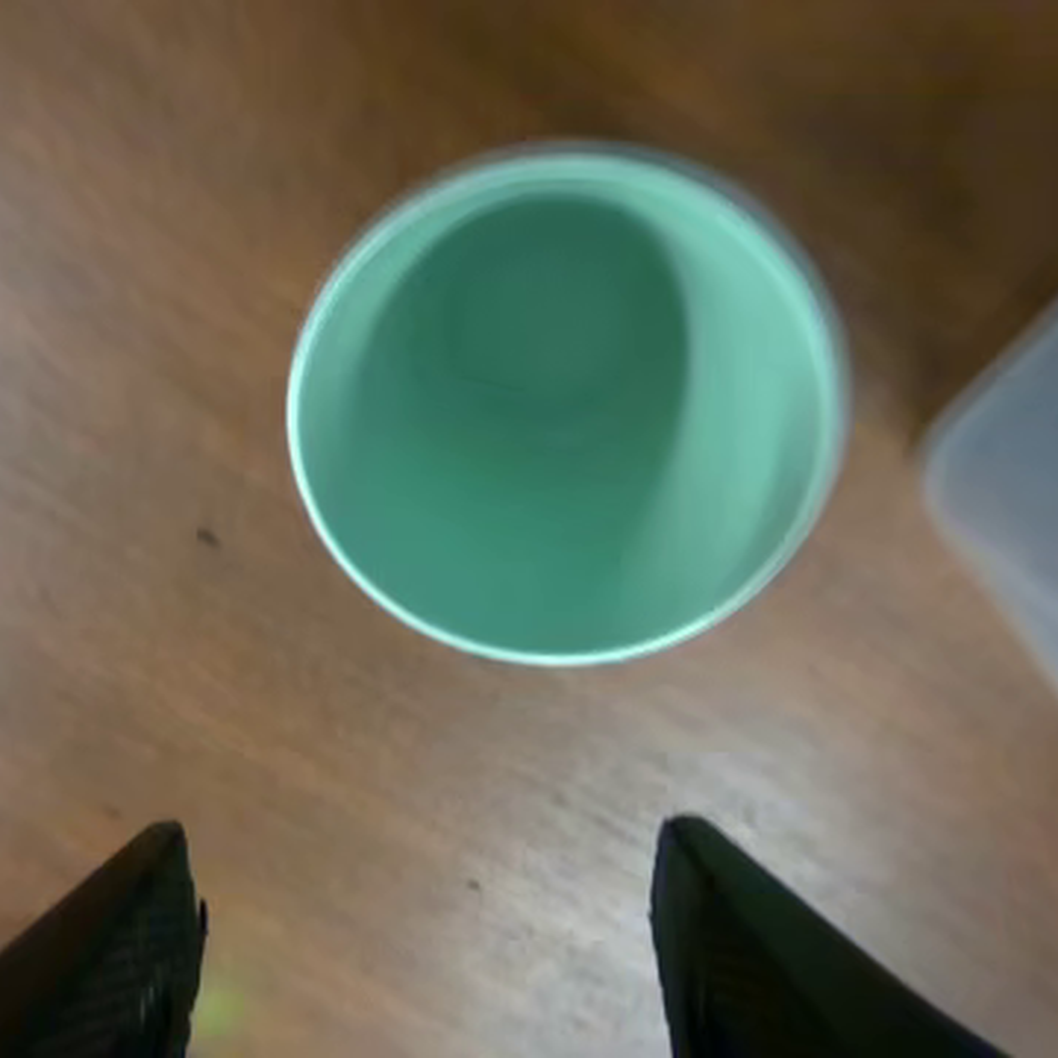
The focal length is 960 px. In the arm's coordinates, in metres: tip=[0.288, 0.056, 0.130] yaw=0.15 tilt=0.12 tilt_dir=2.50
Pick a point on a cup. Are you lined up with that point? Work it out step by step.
Cup: pixel (565, 380)
Spot straight below the gripper: (465, 596)
Error right in the picture ≈ 0.018 m
Error up in the picture ≈ 0.020 m
Picture right, in the arm's axes = (cos(yaw), sin(yaw)) = (cos(0.15), sin(0.15)) = (0.989, 0.149)
Picture up, in the arm's axes = (-sin(yaw), cos(yaw)) = (-0.149, 0.989)
Move = error right * picture right + error up * picture up = 0.018 * (0.989, 0.149) + 0.020 * (-0.149, 0.989) = (0.015, 0.022) m
Target = tip + move = (0.288, 0.056) + (0.015, 0.022) = (0.303, 0.078) m
Length of the move = sqrt(0.015^2 + 0.022^2) = 0.027 m
Lined up (within 0.02 m)? 0.027 >= 0.02, so no
